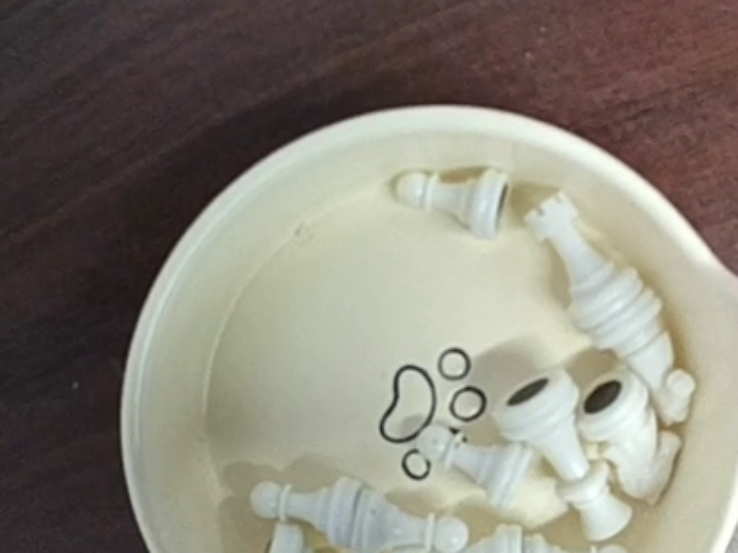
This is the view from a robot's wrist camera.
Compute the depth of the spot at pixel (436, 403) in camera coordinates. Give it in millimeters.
about 140 millimeters
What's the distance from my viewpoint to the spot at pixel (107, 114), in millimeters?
about 165 millimeters
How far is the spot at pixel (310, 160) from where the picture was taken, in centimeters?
about 12.2 centimeters
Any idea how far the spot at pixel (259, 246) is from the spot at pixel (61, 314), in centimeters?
about 6.7 centimeters
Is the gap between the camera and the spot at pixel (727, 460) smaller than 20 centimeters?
yes
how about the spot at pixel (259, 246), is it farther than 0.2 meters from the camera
no
